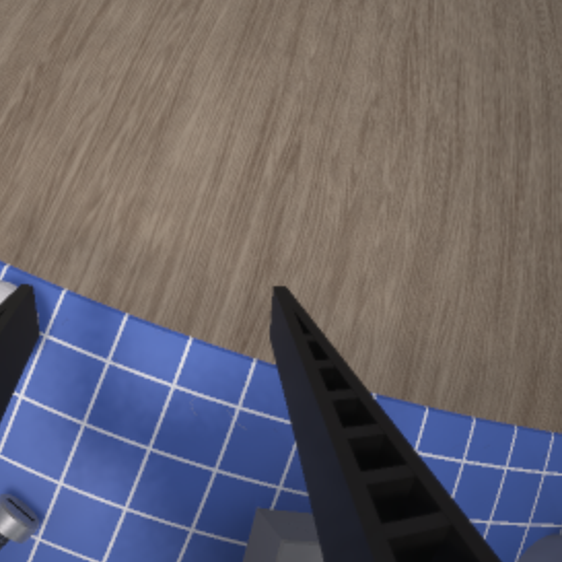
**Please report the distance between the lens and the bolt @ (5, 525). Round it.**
approximately 18cm

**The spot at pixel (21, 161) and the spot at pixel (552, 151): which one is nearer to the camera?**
the spot at pixel (21, 161)

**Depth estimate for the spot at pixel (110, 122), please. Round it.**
approximately 119cm

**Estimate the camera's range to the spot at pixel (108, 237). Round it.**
approximately 114cm

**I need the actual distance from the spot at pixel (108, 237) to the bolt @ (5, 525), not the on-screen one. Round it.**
approximately 104cm

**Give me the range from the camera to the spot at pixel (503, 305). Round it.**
approximately 137cm

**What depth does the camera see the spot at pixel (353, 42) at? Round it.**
approximately 142cm

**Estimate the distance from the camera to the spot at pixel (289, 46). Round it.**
approximately 136cm

